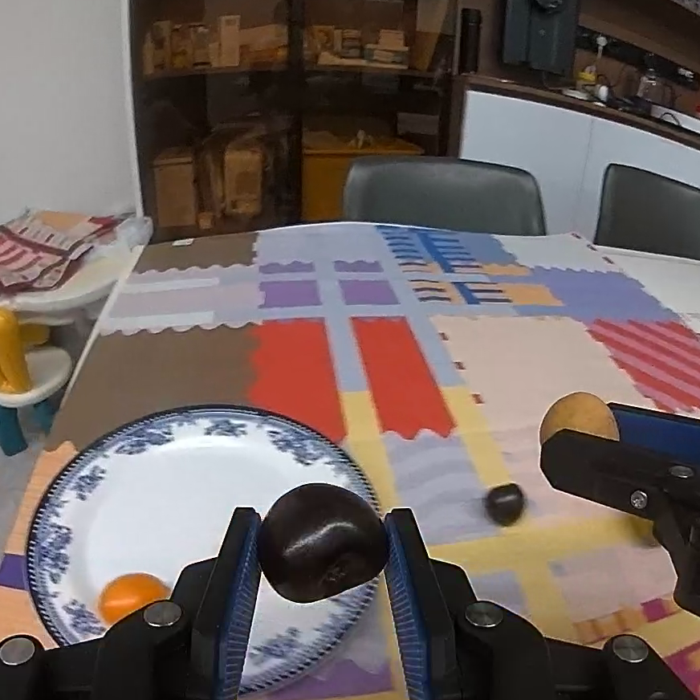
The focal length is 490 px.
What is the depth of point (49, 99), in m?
1.199
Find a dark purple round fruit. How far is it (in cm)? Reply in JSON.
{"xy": [320, 541], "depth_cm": 10.2}
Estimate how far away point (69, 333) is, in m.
1.290
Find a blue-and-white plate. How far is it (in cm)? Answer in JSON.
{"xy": [151, 498], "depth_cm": 30.4}
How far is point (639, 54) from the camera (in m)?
1.207
